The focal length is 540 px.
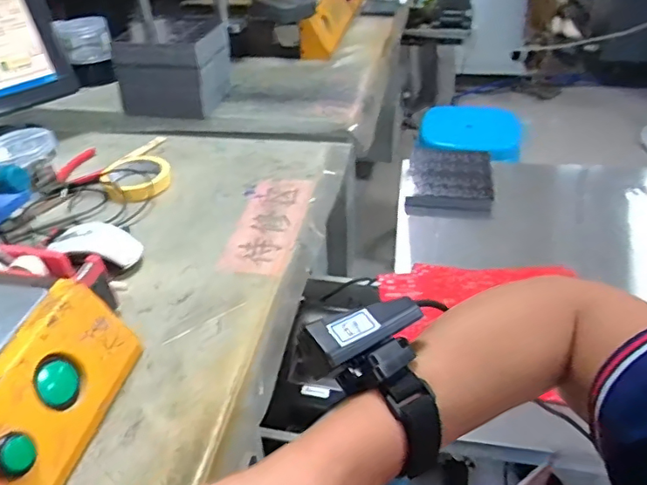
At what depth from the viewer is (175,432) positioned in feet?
1.49

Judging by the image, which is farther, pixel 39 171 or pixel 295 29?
pixel 295 29

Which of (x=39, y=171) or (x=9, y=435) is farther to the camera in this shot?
(x=39, y=171)

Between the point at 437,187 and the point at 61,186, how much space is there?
0.59m

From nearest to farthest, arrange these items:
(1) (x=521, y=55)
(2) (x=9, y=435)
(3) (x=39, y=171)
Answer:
(2) (x=9, y=435)
(3) (x=39, y=171)
(1) (x=521, y=55)

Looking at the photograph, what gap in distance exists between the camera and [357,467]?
272mm

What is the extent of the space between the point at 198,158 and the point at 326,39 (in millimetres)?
490

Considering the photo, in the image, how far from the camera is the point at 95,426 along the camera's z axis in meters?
0.45

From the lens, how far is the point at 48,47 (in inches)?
34.36

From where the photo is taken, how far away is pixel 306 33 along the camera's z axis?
3.712 ft

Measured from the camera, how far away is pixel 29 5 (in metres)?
0.83

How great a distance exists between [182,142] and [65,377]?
18.60 inches

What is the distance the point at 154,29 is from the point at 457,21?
1.00m

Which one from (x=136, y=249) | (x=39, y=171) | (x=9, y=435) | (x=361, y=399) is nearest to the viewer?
(x=361, y=399)

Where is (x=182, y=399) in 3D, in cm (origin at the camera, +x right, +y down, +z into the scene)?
(-12.7, 14.1, 48.4)

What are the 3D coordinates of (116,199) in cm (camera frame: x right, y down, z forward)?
(-28.2, -5.9, 72.7)

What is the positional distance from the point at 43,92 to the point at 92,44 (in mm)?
277

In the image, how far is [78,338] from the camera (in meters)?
0.46

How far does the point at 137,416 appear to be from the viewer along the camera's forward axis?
0.47 metres

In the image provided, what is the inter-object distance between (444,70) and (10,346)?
2.16 metres

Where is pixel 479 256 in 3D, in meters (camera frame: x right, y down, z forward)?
(0.267, 0.025, 0.948)

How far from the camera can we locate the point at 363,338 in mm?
299
